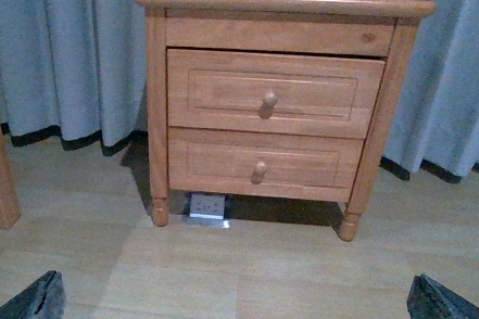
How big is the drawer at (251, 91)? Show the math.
True size ≈ 36.8 cm
Opposite edges: (169, 86), (375, 99)
Size in pixels = √((375 − 169)² + (99 − 86)²) = 206 px
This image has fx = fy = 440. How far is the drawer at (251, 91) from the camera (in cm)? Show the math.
Depth = focal length × true size / size in pixels = 440 × 36.8 / 206 = 78.6 cm
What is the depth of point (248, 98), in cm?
79.2
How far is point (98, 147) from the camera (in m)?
1.320
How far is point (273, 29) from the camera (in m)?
0.721
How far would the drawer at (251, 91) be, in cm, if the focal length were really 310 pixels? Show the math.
Depth = focal length × true size / size in pixels = 310 × 36.8 / 206 = 55.4 cm
